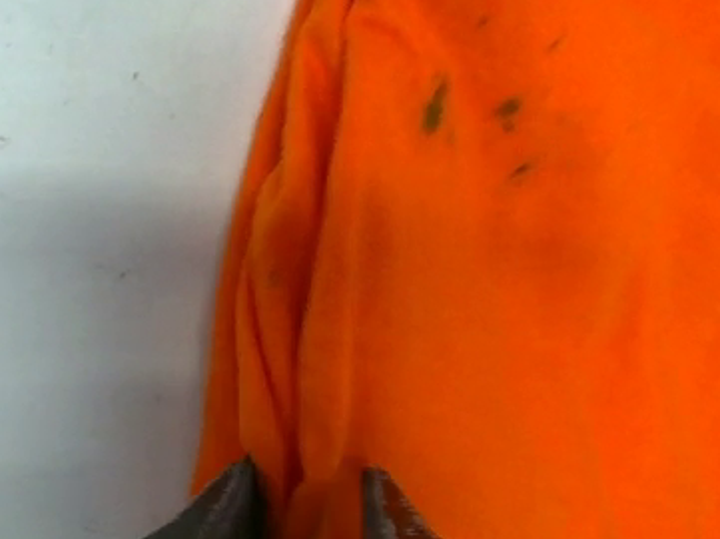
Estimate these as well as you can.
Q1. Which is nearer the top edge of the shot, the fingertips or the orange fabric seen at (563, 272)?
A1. The orange fabric seen at (563, 272).

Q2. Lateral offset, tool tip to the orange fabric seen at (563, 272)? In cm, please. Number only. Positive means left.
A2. -6.1

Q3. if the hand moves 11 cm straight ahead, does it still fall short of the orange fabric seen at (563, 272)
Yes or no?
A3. No.

